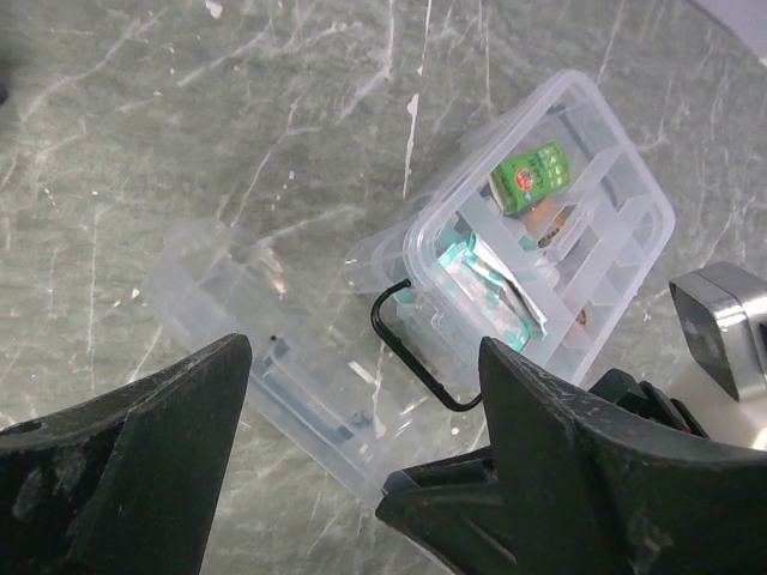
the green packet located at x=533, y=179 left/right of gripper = right
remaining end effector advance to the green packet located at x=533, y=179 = 17.9 centimetres
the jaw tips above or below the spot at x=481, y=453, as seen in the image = above
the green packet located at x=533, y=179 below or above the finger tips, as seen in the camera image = above
